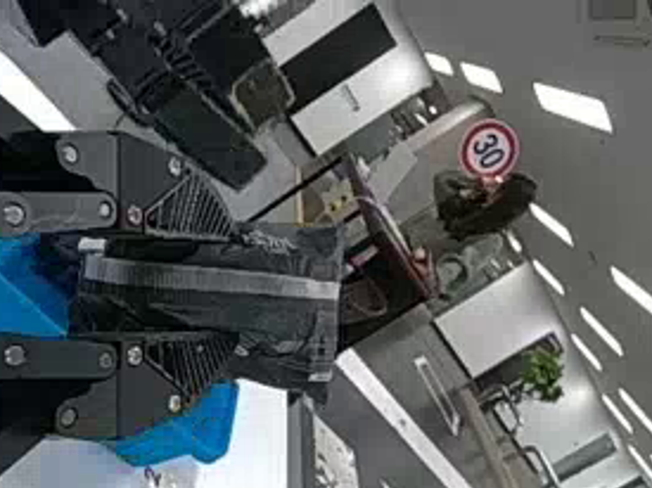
(1) Between the leafy green plant at (544, 361) and the round red-bordered sign, which is further from where the shot was taken? Return JSON.
Solution: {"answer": "leafy green plant"}
